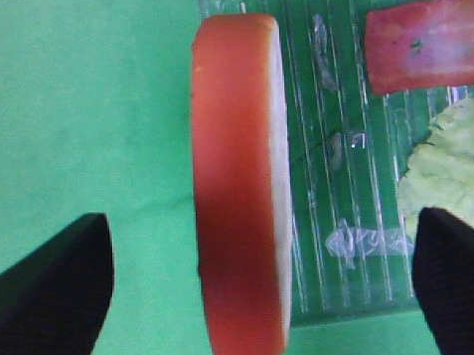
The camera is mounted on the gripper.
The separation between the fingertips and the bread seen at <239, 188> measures 0.7 inches.
